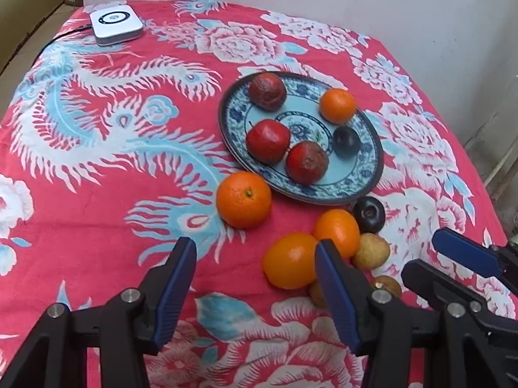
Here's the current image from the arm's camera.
Would cropping away the right half of the photo leave the part of the blue-patterned plate at pixel (348, 179) in it? Answer: No.
Suppose the image is cut in two down the middle and only the right piece is saved. Is the part of the blue-patterned plate at pixel (348, 179) in the saved piece? Answer: Yes.
